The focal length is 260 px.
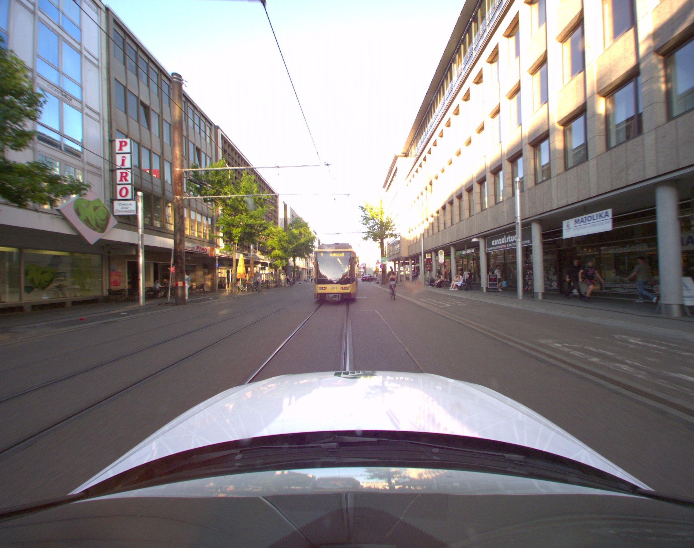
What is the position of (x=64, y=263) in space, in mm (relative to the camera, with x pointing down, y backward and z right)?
(-490, -13751, -15191)

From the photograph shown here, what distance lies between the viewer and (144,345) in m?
6.23

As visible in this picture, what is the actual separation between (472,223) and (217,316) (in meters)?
16.8

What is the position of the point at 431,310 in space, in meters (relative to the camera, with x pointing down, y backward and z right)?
(1.62, -11.14, 3.42)

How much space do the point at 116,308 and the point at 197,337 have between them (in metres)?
9.56

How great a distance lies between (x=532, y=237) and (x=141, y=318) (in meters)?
17.6

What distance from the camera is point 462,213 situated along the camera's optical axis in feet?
68.9

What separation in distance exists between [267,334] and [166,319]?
18.1 ft

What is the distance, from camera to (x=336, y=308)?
12093 mm

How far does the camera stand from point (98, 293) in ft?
48.9

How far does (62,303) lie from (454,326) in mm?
18130

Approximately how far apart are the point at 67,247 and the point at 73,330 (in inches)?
335

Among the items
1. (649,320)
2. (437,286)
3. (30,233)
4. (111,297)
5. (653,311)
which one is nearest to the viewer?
(649,320)

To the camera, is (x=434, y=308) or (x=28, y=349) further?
(x=434, y=308)

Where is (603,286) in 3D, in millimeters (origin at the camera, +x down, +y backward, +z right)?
(678, -12574, 12206)

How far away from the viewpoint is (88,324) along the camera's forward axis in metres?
8.86

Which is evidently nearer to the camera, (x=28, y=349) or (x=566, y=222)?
(x=28, y=349)

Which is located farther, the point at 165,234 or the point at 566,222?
the point at 165,234

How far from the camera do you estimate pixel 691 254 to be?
13935mm

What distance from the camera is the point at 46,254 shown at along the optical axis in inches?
581

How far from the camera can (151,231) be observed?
60.4 feet

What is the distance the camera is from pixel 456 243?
22.0m

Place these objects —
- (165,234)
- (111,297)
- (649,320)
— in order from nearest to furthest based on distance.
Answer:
(649,320) < (111,297) < (165,234)
